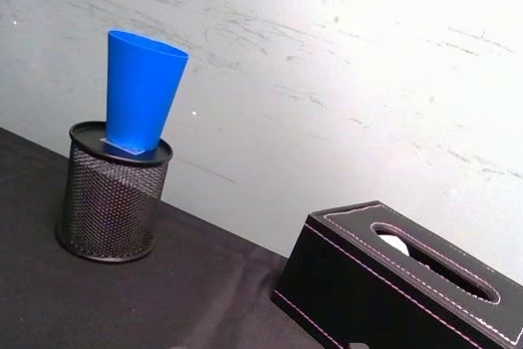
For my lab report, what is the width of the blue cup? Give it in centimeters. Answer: 5.0 centimetres.
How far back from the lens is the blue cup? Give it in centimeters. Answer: 28.7 centimetres.
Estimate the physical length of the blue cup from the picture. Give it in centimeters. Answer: 9.4 centimetres.
